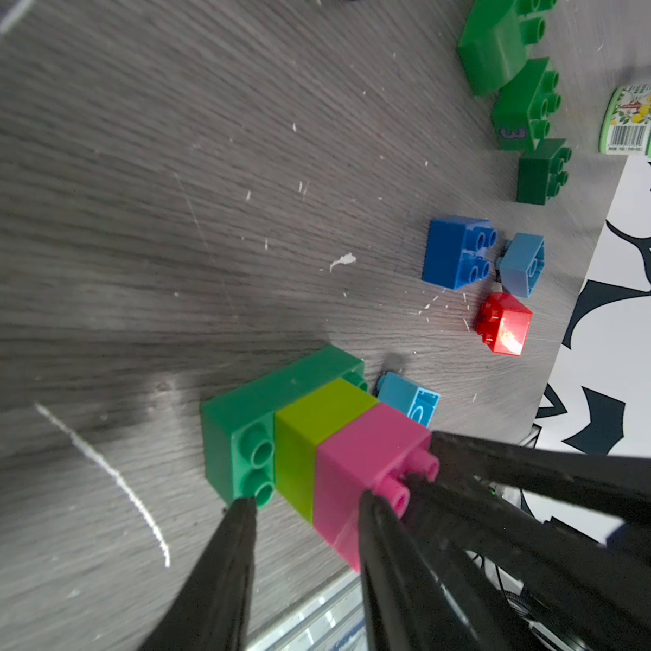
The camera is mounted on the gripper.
Which edge should a side-to-side scan start from, left or right, if the lime brick seen at x=324, y=412 is meant to come ahead of the blue brick seen at x=461, y=238?
Options: right | left
left

From the viewpoint of someone facing the lens, which side is the lime brick seen at x=324, y=412 on when compared to the blue brick seen at x=461, y=238, left or right?
Options: right | left
right

In a depth visualization where nearer surfaces are drawn brighter, which would appear darker, the lime brick seen at x=324, y=412 or the blue brick seen at x=461, y=238?
Options: the lime brick | the blue brick
the blue brick

If someone said the lime brick seen at x=324, y=412 is farther from the camera than the blue brick seen at x=461, y=238, would they be right or wrong?
Options: right | wrong
wrong

